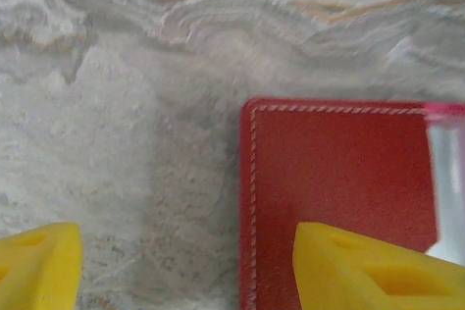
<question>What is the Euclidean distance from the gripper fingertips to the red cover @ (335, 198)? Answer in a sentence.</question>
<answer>The gap between the jaw tips and the red cover @ (335, 198) is about 52 millimetres.</answer>
